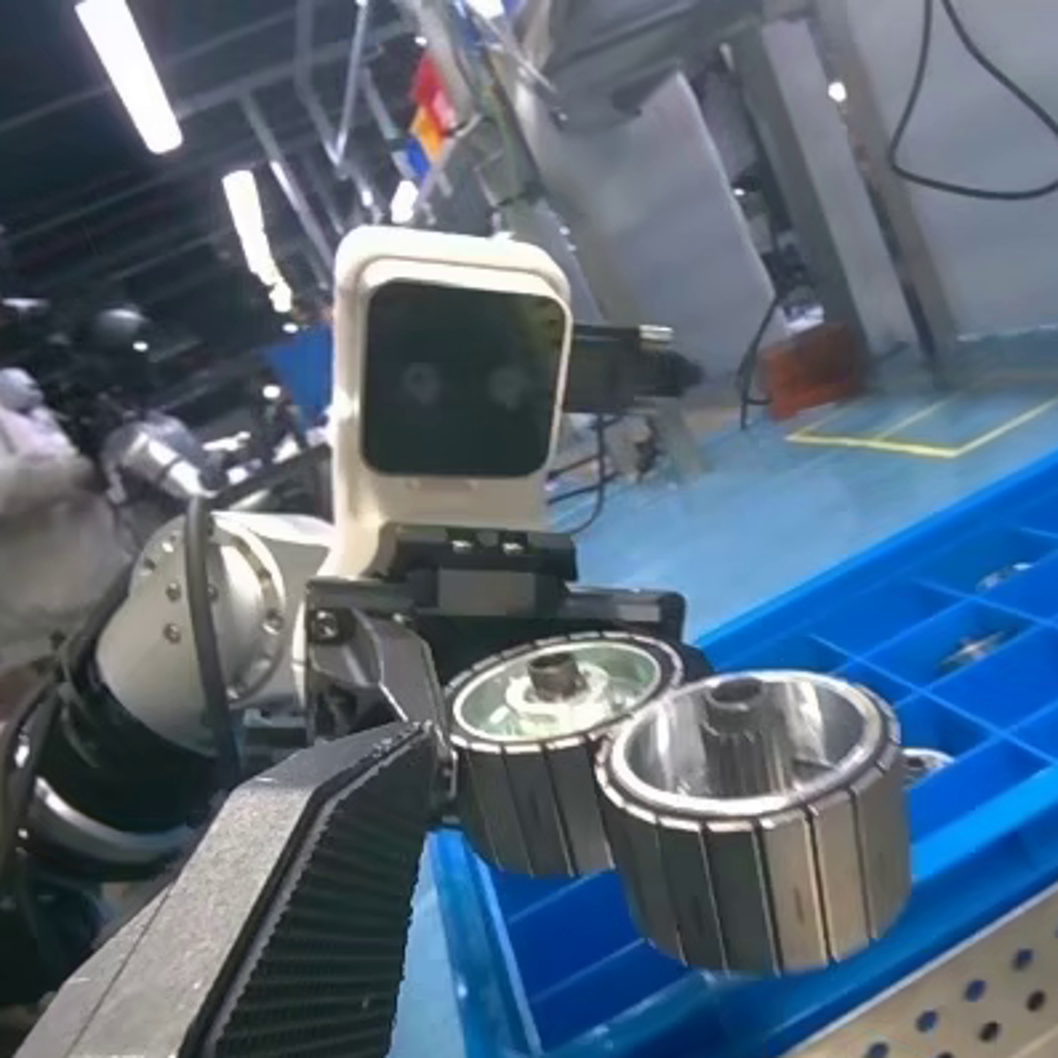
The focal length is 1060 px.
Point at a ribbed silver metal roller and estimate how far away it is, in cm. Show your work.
Position in the image: (758, 806)
Endpoints: (611, 831), (904, 814)
Apparent size = sqrt((904 - 611)**2 + (831 - 814)**2) = 293 px
Physical size ~ 3.7 cm
Depth = focal length * physical size / apparent size = 1060 * 3.7 / 293 = 13.4 cm
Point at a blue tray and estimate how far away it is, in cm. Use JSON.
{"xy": [598, 1040], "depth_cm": 26.3}
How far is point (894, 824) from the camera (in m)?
0.13
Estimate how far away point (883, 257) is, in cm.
122.9
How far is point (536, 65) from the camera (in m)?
0.97
